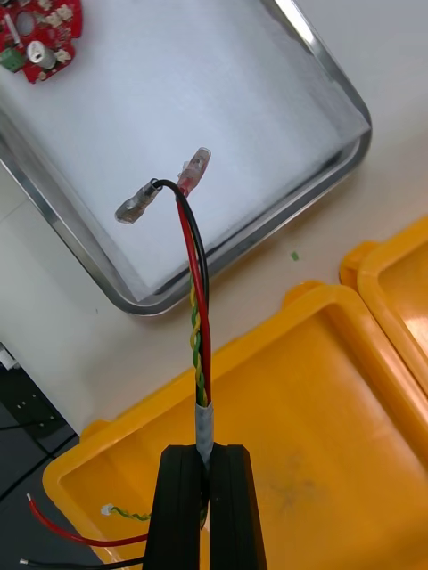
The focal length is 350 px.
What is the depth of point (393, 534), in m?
0.352
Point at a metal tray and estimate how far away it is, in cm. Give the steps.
Position in the image: (353, 149)
Edge pixels: (44, 217), (307, 19)
Size in the image = sqrt((307 - 44)^2 + (217 - 19)^2) = 329 px
Actual size: about 25.7 cm
Depth = focal length * actual size / size in the image = 350 * 25.7 / 329 = 27.3 cm
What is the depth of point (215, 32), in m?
0.291
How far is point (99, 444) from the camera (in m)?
0.287
